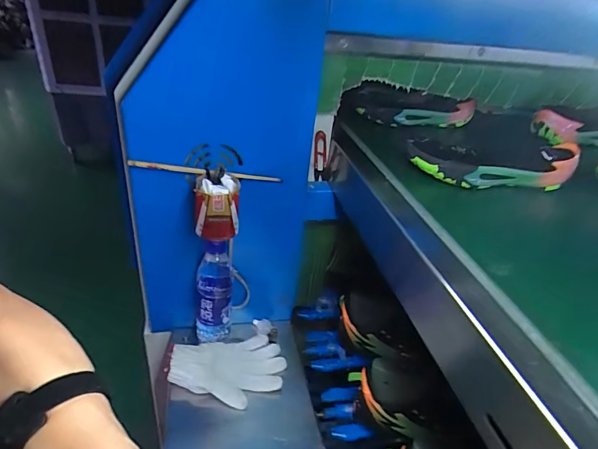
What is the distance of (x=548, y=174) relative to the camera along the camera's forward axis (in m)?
0.568

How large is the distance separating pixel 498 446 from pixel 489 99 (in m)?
0.597

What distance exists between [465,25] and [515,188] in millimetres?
373

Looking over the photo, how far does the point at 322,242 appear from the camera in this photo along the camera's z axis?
0.794m

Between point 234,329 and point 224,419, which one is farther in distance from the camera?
point 234,329

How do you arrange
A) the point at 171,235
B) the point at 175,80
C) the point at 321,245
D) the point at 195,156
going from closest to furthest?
1. the point at 195,156
2. the point at 171,235
3. the point at 321,245
4. the point at 175,80

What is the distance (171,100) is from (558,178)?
89.9cm

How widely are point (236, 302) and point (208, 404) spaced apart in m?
0.184

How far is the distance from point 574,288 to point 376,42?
1.351 ft

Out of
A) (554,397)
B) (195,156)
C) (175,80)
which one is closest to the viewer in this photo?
(554,397)

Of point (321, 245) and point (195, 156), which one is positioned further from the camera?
point (321, 245)

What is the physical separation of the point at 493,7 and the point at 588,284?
0.560m

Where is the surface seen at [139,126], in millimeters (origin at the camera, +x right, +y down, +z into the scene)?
(-458, -281, 1155)

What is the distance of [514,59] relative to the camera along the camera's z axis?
0.666m

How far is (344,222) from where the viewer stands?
75.2cm

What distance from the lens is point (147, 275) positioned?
2.491 feet

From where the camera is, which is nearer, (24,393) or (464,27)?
(24,393)

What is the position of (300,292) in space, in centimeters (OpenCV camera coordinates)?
(0.3, 14.4, 85.3)

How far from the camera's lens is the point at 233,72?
89.5 cm

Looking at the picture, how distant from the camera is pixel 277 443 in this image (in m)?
0.629

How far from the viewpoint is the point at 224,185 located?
0.612 meters

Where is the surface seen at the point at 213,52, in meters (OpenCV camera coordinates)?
(-0.179, -0.361, 0.848)

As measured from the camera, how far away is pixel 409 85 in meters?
0.658
